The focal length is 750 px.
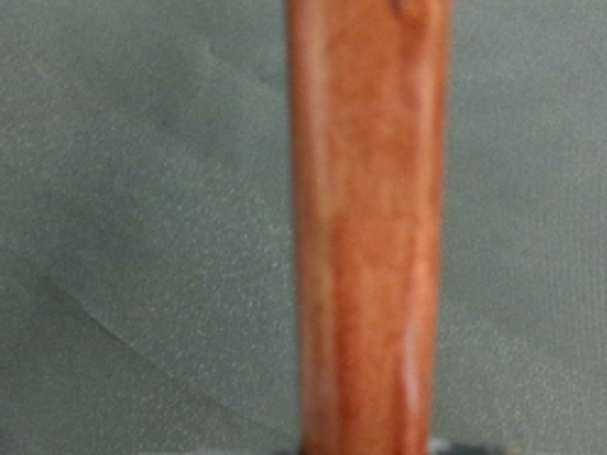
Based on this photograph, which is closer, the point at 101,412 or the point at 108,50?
the point at 108,50

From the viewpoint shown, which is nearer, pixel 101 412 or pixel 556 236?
pixel 556 236

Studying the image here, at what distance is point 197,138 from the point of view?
1.005 ft

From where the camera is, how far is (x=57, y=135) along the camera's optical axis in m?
0.32

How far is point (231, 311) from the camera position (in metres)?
0.33

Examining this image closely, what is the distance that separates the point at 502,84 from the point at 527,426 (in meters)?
0.14

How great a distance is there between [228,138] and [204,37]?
0.04 m

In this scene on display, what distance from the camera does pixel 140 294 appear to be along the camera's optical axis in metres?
0.33

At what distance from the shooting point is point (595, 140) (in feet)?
0.91

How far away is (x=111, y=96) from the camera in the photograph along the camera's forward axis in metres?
0.31

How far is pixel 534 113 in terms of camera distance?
0.908 ft

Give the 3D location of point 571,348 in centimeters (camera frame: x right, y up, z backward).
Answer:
(10.8, -4.9, -30.6)

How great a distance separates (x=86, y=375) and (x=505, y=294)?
0.19 metres

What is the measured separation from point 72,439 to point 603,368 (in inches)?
9.52

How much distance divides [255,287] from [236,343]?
0.03 metres

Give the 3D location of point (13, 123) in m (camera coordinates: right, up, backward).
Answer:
(-0.126, 0.045, -0.323)

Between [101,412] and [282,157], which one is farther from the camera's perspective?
[101,412]

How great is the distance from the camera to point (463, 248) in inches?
11.73

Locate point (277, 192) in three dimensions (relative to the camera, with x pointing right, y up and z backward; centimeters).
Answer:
(-1.1, 1.5, -30.6)

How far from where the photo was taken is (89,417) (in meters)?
0.36

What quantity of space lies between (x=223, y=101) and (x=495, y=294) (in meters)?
0.13
